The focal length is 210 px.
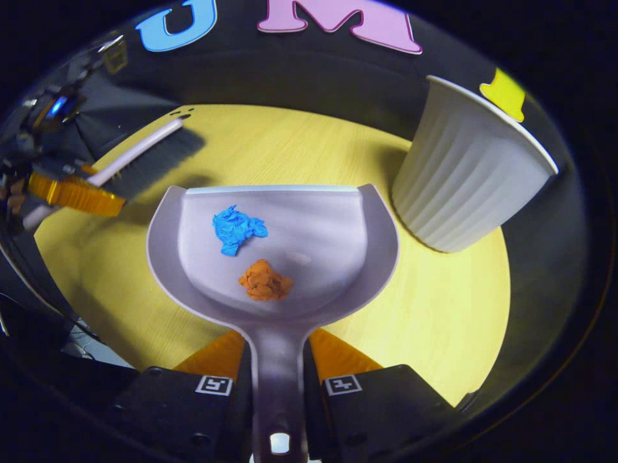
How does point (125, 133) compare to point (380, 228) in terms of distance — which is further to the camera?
point (125, 133)

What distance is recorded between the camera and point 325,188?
0.20 m

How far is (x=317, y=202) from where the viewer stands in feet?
0.67

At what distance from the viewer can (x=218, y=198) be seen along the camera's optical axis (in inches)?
7.54

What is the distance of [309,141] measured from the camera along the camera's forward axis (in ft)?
1.20

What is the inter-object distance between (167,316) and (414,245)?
32.3 cm

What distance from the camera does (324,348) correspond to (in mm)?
100

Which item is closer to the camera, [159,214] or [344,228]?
[159,214]

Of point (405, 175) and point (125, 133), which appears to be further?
point (125, 133)

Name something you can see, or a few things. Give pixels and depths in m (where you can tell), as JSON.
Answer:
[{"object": "lilac dustpan", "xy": [327, 238], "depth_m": 0.198}, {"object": "broom", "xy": [147, 154]}, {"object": "blue crumpled scrap", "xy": [239, 227], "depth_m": 0.183}, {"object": "white ribbed garbage bin", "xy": [461, 181]}]

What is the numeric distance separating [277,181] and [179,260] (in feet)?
0.62

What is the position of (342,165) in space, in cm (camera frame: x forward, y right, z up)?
(33.1, 6.0, 12.6)

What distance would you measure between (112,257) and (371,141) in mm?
533

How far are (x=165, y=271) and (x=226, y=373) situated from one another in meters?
0.10

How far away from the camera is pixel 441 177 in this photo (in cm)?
17.3

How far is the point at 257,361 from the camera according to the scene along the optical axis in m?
0.09

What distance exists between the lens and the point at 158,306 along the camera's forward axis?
17.4 cm

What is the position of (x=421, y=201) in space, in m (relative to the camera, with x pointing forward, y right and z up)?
(0.217, 0.136, 0.040)
